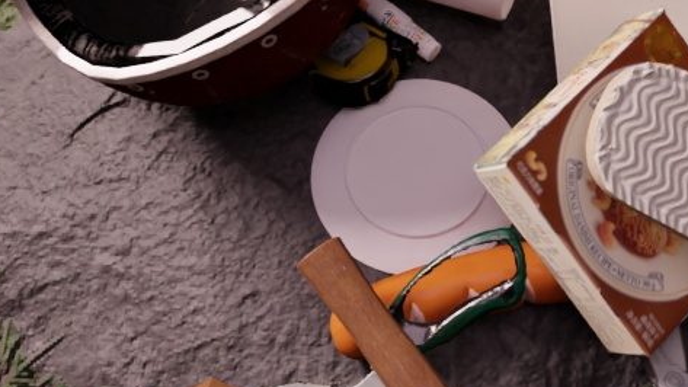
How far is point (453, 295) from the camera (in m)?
0.771
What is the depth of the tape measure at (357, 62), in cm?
85.3
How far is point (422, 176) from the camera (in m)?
0.832
